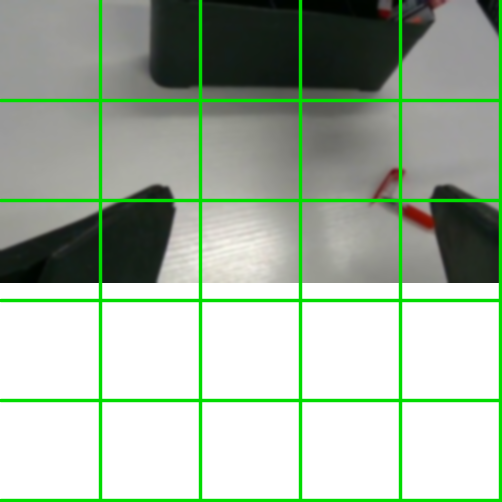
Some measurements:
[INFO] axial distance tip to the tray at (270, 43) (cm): 20.7
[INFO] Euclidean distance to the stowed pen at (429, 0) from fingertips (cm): 30.6
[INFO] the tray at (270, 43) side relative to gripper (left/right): left
